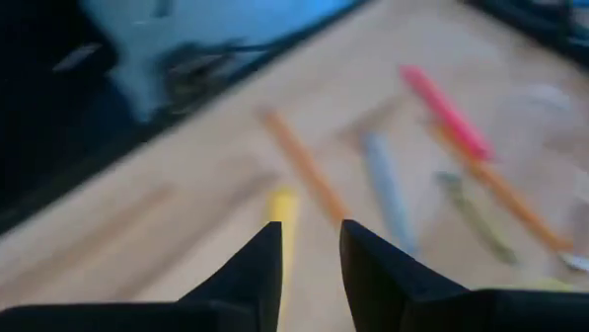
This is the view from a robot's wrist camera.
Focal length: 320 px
From the gripper, is the orange pencil seen at (x=484, y=174) toward the left or right edge of the image?
A. right
B. left
A
Relative to the pink pen seen at (x=441, y=107), is the gripper on the right or the left in this photo?
A. right
B. left
B
The pink pen seen at (x=441, y=107) doesn't move. Which direction in the frame, up or down, does the orange pencil seen at (x=484, y=174) have to travel to reach it?
A. up
B. down
A
